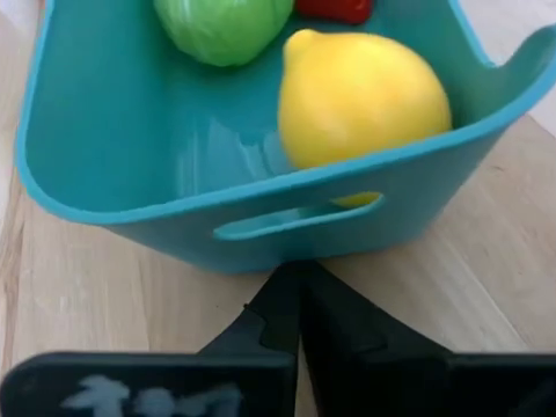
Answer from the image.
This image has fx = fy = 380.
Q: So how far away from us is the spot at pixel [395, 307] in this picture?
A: approximately 10.3 centimeters
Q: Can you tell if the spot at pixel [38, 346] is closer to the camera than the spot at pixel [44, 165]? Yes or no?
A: no
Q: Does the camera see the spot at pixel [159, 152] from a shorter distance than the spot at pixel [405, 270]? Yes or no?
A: no
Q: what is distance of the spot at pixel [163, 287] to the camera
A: approximately 11.9 centimeters
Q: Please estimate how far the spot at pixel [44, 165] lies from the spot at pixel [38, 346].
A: approximately 7.0 centimeters
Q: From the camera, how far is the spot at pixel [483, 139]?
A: approximately 6.0 centimeters
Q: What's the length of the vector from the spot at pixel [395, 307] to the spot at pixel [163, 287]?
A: approximately 7.0 centimeters
